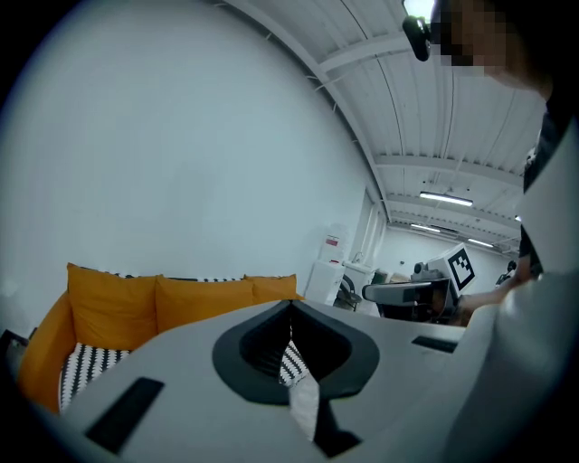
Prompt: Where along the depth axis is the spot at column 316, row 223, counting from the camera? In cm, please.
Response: Approx. 151.4 centimeters

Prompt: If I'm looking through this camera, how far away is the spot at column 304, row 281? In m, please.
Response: Approx. 1.586 meters

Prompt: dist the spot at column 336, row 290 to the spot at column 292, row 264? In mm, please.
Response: Approx. 694 millimeters

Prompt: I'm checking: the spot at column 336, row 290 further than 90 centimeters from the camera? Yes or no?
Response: Yes

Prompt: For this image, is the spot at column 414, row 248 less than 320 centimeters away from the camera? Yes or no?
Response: No

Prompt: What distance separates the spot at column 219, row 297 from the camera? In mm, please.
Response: Approx. 620 millimeters

